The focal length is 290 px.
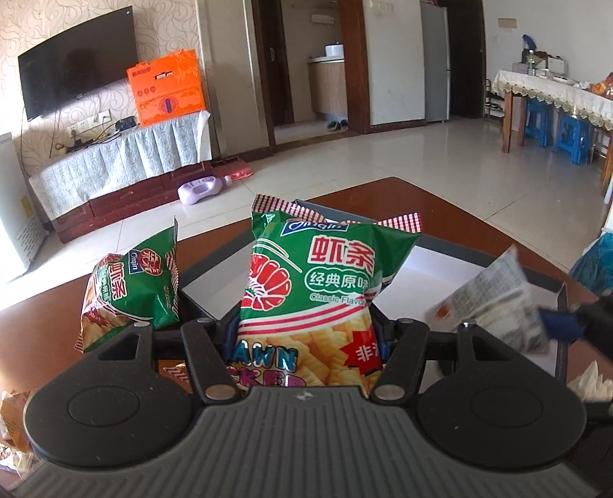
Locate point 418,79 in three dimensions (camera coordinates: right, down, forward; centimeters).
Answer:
(121.8, -172.0, 258.6)

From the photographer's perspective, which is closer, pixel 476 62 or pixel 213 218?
pixel 213 218

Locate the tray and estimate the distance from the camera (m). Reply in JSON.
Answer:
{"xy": [429, 268], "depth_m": 0.230}

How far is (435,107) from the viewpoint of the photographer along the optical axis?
2.908m

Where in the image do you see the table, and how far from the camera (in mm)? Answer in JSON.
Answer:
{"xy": [452, 207], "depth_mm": 371}

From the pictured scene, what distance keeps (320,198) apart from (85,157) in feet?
5.183

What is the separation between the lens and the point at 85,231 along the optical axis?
1.434 m

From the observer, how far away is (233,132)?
79.65 inches

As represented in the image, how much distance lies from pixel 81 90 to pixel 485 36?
16.094 ft

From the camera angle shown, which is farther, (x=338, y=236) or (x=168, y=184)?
(x=168, y=184)

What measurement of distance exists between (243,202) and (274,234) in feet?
4.775

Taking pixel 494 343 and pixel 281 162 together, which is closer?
pixel 494 343

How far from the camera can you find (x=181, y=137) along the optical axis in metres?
1.479

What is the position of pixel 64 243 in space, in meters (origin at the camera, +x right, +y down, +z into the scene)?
(-1.576, 0.036, 1.370)

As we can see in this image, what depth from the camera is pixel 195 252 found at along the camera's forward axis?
343 millimetres

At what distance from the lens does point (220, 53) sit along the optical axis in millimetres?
1666

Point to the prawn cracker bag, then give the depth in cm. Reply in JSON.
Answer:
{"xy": [318, 291], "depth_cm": 10.6}

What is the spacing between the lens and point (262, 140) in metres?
2.167

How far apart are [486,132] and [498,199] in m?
1.963

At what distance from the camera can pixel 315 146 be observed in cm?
233.6
